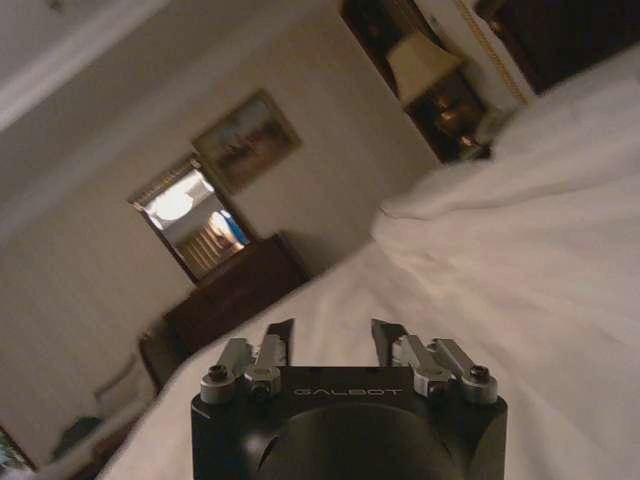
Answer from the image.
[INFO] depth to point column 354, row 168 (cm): 348.1
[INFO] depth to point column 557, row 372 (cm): 37.1
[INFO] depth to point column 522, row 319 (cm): 48.5
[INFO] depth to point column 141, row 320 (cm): 355.3
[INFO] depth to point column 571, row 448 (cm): 29.8
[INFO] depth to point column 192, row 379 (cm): 135.1
